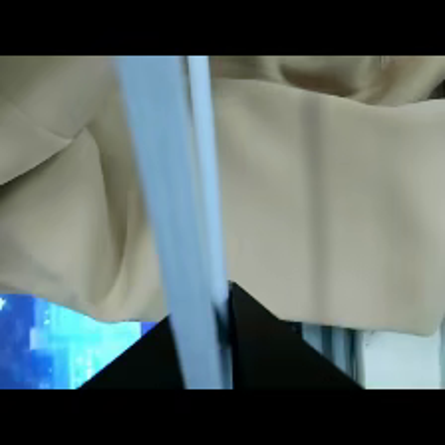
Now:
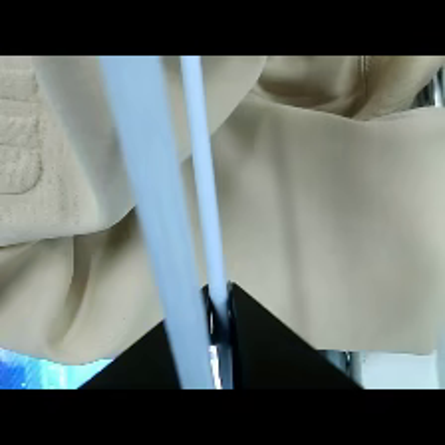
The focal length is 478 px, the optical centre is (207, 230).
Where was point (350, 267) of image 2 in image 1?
[356, 244]
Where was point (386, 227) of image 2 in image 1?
[392, 208]
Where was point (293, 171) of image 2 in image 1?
[307, 152]
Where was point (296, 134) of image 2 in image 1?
[313, 118]
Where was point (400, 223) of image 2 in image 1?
[405, 205]
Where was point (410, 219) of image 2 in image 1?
[415, 202]
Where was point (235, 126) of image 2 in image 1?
[257, 109]
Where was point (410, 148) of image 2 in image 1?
[419, 135]
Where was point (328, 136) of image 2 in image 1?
[343, 121]
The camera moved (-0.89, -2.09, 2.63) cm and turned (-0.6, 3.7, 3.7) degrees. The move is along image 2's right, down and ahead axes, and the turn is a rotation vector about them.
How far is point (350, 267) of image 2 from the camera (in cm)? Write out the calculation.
Match in image 1: (356, 244)
Lens distortion: small
Corrected for the turn = (356, 244) rotated by (0.6, -3.7, -3.7) degrees = (323, 230)
Parallax in y = 230 - 267 = -37 px
Pixels from centre = 230 - 230 = 0 px
Depth = (focal length * move down - pixels from centre * move ahead) / parallax = (478 * (-2.09) - 0 * 2.63) / (-37) = (-999.02 - 0) / (-37) = -999.02 / (-37) = 27.0 cm
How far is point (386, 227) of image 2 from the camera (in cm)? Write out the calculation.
Match in image 1: (392, 208)
Lens distortion: small
Corrected for the turn = (392, 208) rotated by (0.6, -3.7, -3.7) degrees = (356, 193)
Parallax in y = 193 - 227 = -34 px
Pixels from centre = 193 - 230 = -37 px
Depth = (focal length * move down - pixels from centre * move ahead) / parallax = (478 * (-2.09) - (-37) * 2.63) / (-34) = (-999.02 - (-97.31)) / (-34) = -901.71 / (-34) = 26.5 cm
